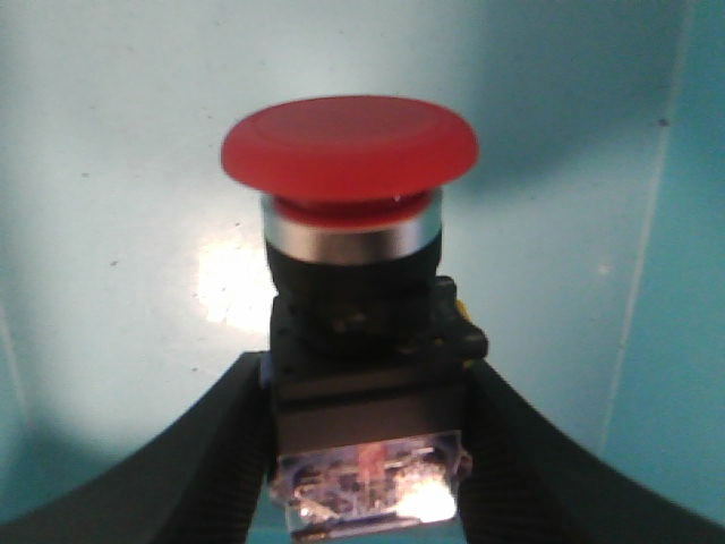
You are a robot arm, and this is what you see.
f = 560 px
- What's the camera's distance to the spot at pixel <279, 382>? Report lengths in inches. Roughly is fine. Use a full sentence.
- From the viewpoint of this photo, the spot at pixel <279, 382> is 4 in away.
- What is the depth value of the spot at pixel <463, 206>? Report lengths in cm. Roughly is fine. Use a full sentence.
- The camera is separated from the spot at pixel <463, 206> by 18 cm.
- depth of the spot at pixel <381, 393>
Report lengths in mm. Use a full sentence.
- The range from the camera to the spot at pixel <381, 393> is 86 mm.
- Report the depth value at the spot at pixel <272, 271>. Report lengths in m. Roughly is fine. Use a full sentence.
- Measured from the camera, the spot at pixel <272, 271> is 0.09 m away.
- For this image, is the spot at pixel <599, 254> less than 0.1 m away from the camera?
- No.
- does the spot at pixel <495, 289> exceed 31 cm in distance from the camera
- No.
